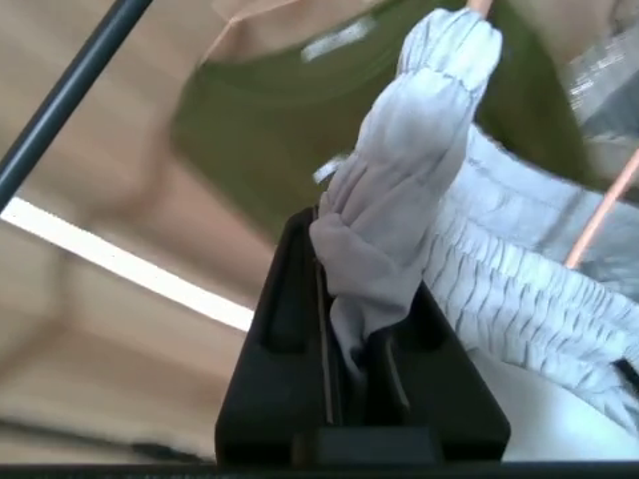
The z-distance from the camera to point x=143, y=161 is 50.5 cm.
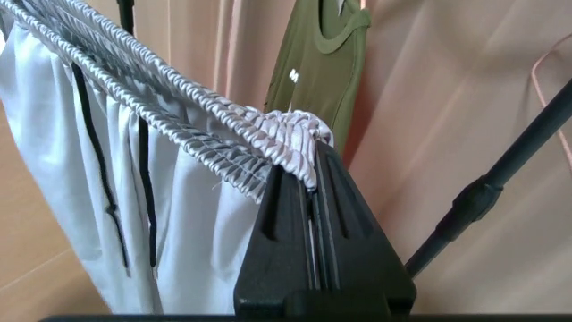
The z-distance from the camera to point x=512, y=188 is 45.5 cm.
